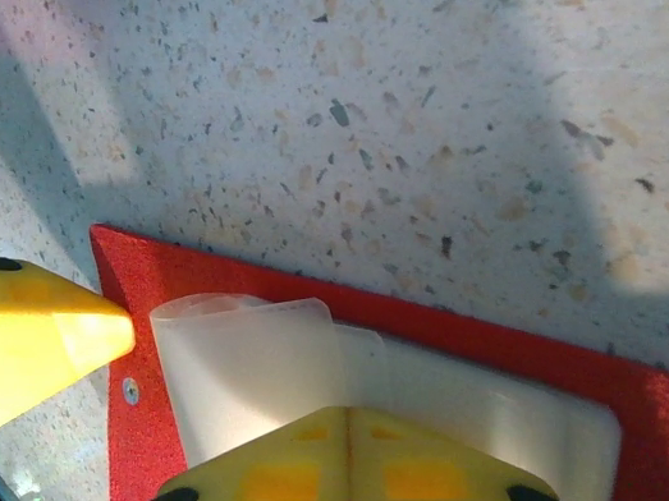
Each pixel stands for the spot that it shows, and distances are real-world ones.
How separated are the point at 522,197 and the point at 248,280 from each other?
0.206 feet

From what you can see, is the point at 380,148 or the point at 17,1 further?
the point at 17,1

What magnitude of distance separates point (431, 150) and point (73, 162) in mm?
125

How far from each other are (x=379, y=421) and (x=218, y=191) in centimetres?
6.2

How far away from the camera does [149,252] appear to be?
135mm

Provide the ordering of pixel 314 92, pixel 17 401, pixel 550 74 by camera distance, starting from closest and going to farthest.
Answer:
pixel 550 74, pixel 314 92, pixel 17 401

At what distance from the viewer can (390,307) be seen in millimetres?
89

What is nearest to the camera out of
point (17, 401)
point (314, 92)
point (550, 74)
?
point (550, 74)

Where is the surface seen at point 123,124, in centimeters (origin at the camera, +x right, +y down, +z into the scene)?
(-5.6, -3.3, 13.2)

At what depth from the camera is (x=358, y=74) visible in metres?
0.08

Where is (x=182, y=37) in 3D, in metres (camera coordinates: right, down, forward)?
(-0.033, -0.046, 0.109)

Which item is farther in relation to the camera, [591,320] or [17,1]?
[17,1]

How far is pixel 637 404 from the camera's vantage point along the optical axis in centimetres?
6.6

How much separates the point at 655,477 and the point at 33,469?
315 millimetres

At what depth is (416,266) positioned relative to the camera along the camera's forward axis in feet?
0.28

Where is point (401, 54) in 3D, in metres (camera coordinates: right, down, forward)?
(0.010, -0.030, 0.077)

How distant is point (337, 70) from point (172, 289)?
76 millimetres

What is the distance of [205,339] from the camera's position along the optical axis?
10.4 cm

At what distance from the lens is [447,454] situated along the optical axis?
7.2cm

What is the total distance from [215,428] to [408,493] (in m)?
0.05

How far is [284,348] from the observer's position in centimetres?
9.9

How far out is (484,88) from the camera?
7.0cm
